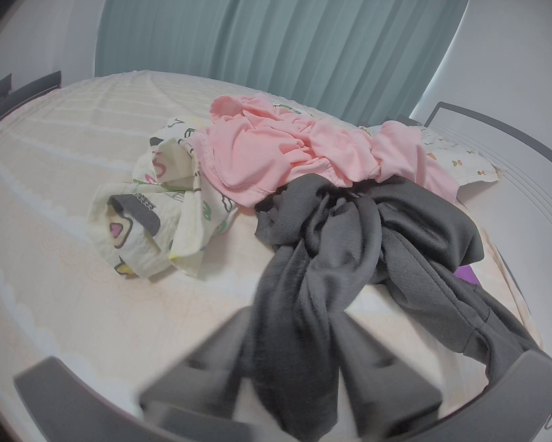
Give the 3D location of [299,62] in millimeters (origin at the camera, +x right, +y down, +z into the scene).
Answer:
(149, -1149, 968)

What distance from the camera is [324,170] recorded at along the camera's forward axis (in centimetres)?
13.3

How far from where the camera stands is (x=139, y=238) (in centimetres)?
7.6

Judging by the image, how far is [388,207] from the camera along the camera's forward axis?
111 millimetres

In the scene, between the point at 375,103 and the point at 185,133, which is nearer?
the point at 185,133

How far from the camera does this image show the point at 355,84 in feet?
3.295

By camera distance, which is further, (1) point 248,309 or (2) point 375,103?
(2) point 375,103

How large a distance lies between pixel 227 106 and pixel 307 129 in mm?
96

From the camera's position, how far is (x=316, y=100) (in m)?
1.143

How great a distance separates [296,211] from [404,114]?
5.472 feet

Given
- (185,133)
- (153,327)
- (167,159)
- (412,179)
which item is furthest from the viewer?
(185,133)

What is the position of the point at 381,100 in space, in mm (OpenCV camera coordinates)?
(832, -973, 1052)

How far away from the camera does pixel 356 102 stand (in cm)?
110.2

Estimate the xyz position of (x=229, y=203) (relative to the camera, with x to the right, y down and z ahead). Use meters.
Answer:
(-0.033, -0.012, 0.119)

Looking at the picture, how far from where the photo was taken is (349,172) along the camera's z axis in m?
0.126

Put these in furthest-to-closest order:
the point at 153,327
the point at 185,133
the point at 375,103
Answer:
1. the point at 375,103
2. the point at 185,133
3. the point at 153,327

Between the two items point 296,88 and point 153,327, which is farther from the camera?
point 296,88

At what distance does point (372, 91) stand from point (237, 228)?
5.096ft

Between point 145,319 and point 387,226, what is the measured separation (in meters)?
0.160

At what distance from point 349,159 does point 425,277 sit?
105 millimetres

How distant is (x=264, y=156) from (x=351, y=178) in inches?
2.70

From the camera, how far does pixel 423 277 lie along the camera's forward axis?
0.283 feet

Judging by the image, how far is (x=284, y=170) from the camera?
125 millimetres
